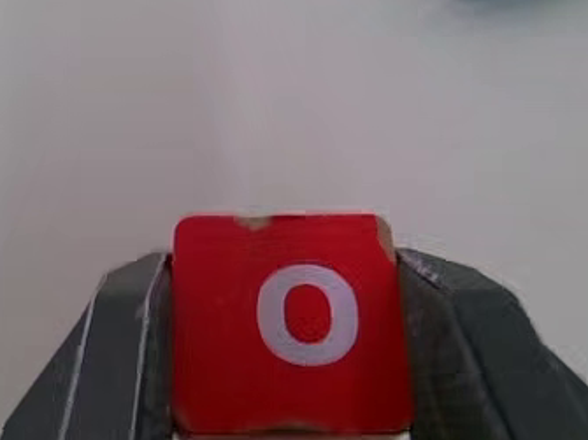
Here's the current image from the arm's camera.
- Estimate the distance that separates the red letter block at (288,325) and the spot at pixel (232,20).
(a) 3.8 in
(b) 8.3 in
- (a)
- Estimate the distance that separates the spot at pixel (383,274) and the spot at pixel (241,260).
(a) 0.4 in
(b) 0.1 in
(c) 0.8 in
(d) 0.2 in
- (c)
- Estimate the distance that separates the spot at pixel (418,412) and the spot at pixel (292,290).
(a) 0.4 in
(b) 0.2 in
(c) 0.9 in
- (c)
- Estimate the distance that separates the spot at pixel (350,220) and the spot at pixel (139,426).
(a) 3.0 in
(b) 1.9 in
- (b)
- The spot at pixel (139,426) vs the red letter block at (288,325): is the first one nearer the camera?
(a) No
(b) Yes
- (b)
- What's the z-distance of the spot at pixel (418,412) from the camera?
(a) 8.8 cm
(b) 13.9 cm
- (a)
